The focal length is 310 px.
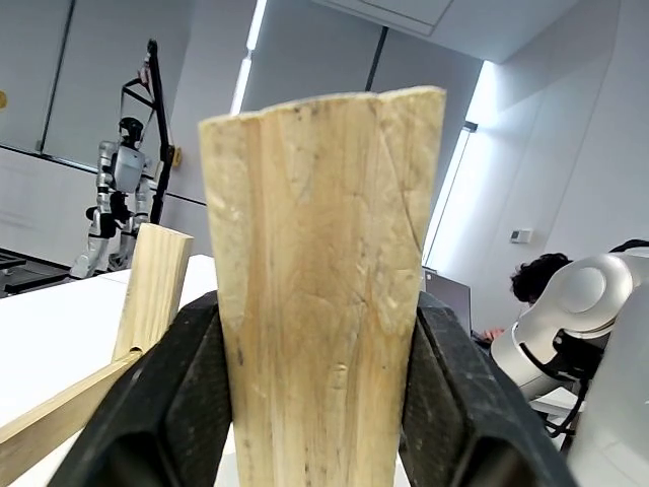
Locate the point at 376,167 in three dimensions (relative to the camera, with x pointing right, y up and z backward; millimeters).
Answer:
(10, 19, -60)

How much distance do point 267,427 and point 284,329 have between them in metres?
0.03

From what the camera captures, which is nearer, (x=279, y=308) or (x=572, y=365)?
(x=279, y=308)

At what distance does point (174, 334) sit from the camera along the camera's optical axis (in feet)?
0.21

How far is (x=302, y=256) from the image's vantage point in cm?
6.4

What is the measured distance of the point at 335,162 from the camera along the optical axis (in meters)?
0.06

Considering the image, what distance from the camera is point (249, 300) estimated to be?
0.07m

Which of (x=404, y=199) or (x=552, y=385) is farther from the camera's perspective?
(x=552, y=385)

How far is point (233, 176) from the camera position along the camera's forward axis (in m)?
0.06

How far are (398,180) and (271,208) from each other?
2.6 cm

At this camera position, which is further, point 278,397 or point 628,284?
point 628,284

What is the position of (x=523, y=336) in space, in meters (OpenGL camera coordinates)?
(0.209, -0.074, -0.323)

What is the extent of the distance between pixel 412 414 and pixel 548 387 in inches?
13.01

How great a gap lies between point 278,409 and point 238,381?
0.01 m

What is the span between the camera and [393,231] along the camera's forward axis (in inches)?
2.45

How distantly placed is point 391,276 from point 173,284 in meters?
0.21

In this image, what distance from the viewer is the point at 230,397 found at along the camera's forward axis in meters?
0.07

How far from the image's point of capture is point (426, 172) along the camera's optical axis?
6.0 centimetres

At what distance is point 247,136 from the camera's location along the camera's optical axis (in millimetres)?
61

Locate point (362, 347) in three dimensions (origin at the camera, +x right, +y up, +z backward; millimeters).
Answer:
(8, -18, -68)

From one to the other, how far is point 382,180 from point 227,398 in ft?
0.20
